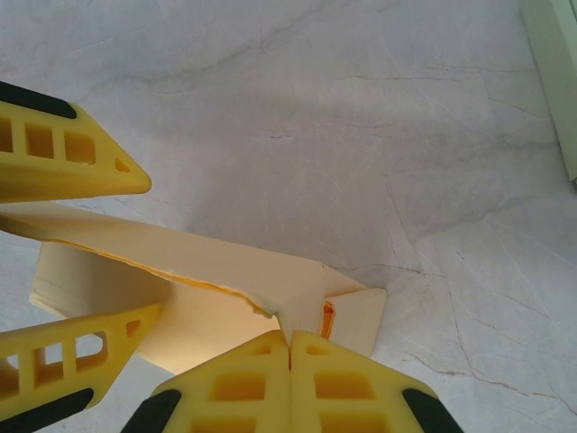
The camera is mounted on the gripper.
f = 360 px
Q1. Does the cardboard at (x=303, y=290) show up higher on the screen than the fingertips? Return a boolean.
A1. True.

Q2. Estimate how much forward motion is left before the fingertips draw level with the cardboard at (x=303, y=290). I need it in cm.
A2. About 1.0 cm, forward only.

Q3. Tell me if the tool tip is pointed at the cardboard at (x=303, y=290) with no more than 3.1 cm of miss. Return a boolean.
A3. true

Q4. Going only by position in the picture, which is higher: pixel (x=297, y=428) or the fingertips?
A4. The fingertips are higher in the picture.

